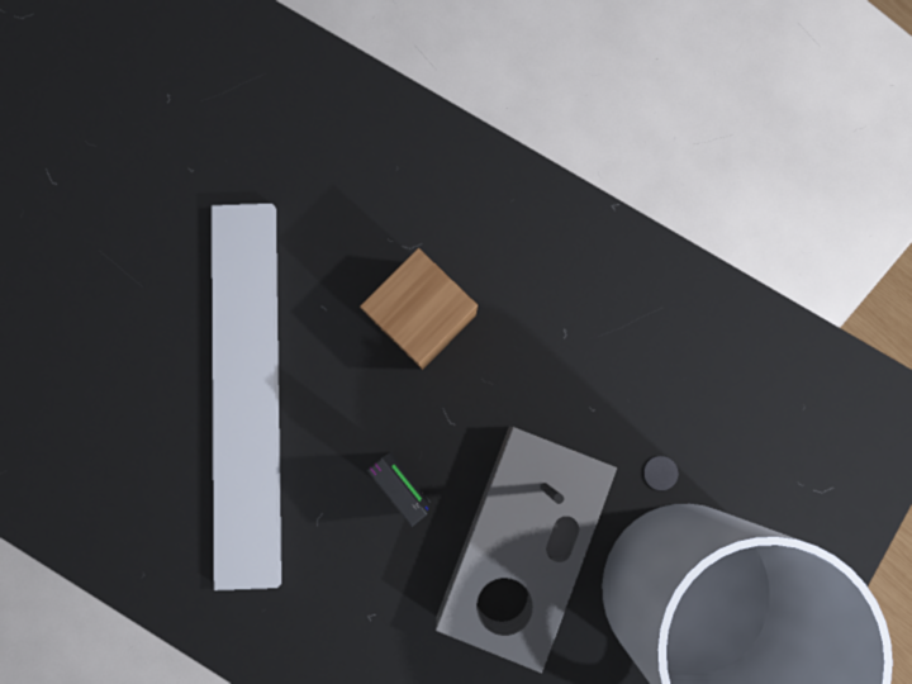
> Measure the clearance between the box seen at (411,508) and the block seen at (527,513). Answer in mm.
25 mm
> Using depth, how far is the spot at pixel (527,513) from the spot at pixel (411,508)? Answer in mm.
66 mm
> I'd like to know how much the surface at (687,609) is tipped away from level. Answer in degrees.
0 deg
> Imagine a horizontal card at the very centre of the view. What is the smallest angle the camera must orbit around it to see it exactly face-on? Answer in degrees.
5 deg
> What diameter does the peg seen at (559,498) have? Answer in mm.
5 mm
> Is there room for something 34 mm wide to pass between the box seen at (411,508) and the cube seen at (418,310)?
Yes
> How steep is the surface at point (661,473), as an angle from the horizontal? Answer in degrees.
0 deg
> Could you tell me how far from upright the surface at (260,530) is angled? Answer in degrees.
90 deg
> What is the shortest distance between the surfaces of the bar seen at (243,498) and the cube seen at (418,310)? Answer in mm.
51 mm
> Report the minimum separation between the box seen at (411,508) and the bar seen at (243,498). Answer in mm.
54 mm
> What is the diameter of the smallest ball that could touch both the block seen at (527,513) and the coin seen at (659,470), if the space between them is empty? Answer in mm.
20 mm
